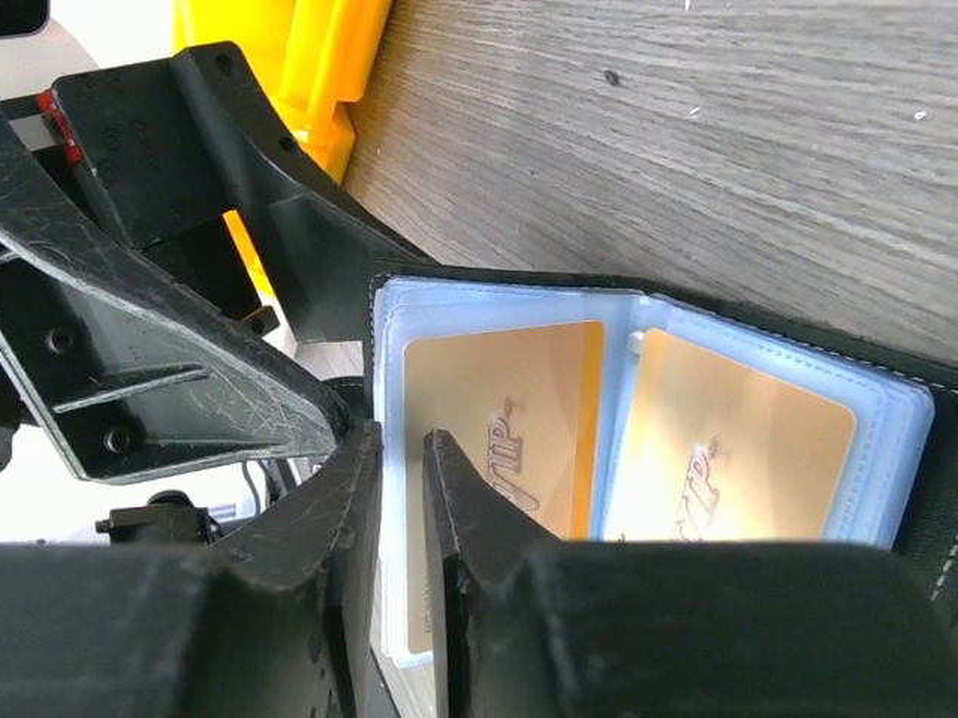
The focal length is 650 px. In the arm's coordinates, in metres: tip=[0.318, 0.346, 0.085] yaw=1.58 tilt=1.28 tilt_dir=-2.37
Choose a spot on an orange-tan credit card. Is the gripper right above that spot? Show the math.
Orange-tan credit card: at (738, 440)
Where the gripper would land: (512, 424)
Offset right in the image ≈ 0.041 m
Offset up in the image ≈ 0.002 m
Image right, in the arm's axes = (cos(yaw), sin(yaw)) = (cos(1.58), sin(1.58)) = (-0.009, 1.000)
Image up, in the arm's axes = (-sin(yaw), cos(yaw)) = (-1.000, -0.009)
Move = offset right * image right + offset up * image up = 0.041 * (-0.009, 1.000) + 0.002 * (-1.000, -0.009) = (-0.002, 0.041) m
Target = tip + move = (0.318, 0.346) + (-0.002, 0.041) = (0.316, 0.387) m
Length of the move = sqrt((-0.002)^2 + 0.041^2) = 0.041 m
Lined up (within 0.02 m)? 0.041 >= 0.02, so no
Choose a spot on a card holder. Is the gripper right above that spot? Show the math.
Card holder: at (931, 515)
Where the gripper would land: (512, 424)
Offset right in the image ≈ 0.074 m
Offset up in the image ≈ -0.005 m
Image right, in the arm's axes = (cos(yaw), sin(yaw)) = (cos(1.58), sin(1.58)) = (-0.009, 1.000)
Image up, in the arm's axes = (-sin(yaw), cos(yaw)) = (-1.000, -0.009)
Move = offset right * image right + offset up * image up = 0.074 * (-0.009, 1.000) + (-0.005) * (-1.000, -0.009) = (0.004, 0.074) m
Target = tip + move = (0.318, 0.346) + (0.004, 0.074) = (0.322, 0.420) m
Length of the move = sqrt(0.004^2 + 0.074^2) = 0.074 m
Lined up (within 0.02 m)? 0.074 >= 0.02, so no
